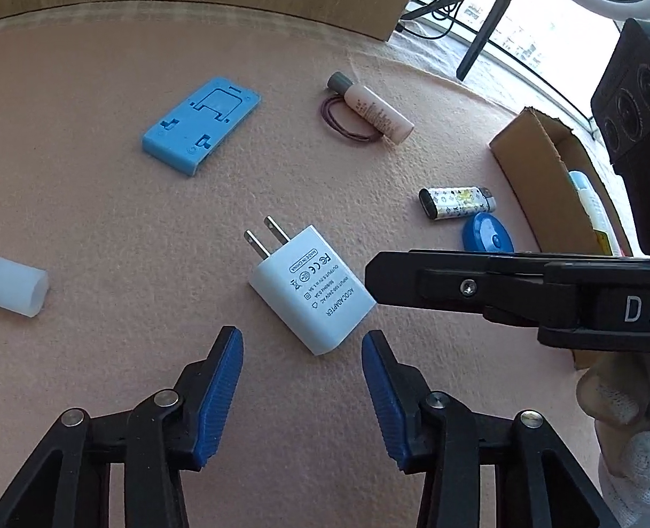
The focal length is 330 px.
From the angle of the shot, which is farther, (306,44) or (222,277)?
(306,44)

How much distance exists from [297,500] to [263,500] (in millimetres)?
15

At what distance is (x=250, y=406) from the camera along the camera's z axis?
0.13m

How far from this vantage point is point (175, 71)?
175 mm

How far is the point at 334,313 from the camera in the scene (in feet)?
0.44

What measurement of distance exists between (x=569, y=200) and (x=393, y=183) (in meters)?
0.17

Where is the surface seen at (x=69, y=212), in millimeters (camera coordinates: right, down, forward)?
(-121, -23, 120)

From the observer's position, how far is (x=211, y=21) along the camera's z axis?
0.698ft

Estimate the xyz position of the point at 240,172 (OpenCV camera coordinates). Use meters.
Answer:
(-0.045, -0.049, 0.167)

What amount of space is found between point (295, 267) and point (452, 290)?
0.06 meters

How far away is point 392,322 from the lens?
0.17 m

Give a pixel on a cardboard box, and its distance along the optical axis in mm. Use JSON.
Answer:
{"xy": [541, 174], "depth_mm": 248}

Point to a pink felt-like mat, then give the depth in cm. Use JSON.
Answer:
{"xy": [98, 217], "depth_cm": 12.6}

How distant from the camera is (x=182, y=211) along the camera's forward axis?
0.14 metres

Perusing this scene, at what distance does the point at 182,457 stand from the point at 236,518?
0.255 ft

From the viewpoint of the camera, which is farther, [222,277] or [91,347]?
[222,277]

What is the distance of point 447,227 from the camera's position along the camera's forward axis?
217 mm

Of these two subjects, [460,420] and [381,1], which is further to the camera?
[381,1]

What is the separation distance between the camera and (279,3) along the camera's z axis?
0.799ft
